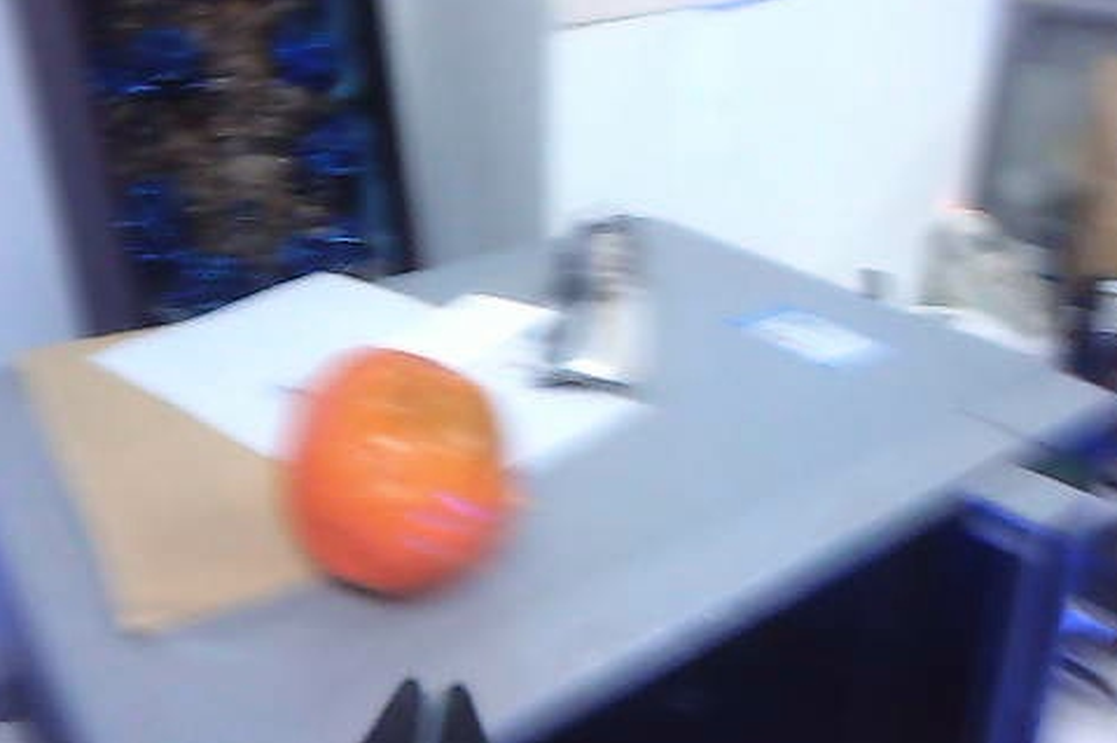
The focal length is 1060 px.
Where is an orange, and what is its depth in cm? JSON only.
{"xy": [396, 470], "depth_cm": 31.4}
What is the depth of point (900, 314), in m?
0.573
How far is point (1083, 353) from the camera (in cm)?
75.6
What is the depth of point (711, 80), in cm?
88.1
